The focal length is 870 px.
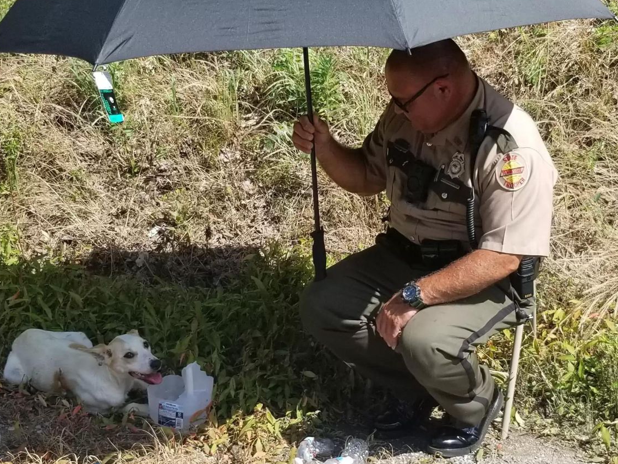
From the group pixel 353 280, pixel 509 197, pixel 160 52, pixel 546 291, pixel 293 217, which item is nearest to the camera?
pixel 160 52

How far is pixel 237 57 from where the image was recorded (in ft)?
20.6

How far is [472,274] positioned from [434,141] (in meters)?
0.58

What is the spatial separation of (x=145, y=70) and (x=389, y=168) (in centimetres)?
306

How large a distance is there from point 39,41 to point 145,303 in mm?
1900

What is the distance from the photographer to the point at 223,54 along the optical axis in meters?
6.34

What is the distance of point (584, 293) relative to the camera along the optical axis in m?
4.64

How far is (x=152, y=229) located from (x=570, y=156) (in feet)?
8.89

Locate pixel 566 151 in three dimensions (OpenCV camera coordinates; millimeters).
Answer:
(1644, -512, 5631)

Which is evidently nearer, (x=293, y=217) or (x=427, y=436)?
(x=427, y=436)

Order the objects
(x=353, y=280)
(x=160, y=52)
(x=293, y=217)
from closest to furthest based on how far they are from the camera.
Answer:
(x=160, y=52) < (x=353, y=280) < (x=293, y=217)

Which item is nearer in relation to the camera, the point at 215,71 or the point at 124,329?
the point at 124,329

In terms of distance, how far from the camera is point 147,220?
18.2ft

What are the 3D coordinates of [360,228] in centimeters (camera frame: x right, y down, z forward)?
(31, -2, 530)

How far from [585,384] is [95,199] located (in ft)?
10.8

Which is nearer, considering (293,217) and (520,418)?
(520,418)

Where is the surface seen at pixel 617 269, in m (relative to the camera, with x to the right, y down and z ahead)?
(1.70, 0.21, 4.88)

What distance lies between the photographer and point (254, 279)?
4.60 metres

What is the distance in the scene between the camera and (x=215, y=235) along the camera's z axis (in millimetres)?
5450

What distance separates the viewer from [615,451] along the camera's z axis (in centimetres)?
377

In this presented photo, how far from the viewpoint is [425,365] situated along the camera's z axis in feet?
11.2

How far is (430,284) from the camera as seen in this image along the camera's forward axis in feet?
11.3

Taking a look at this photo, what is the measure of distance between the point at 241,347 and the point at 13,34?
1967 mm
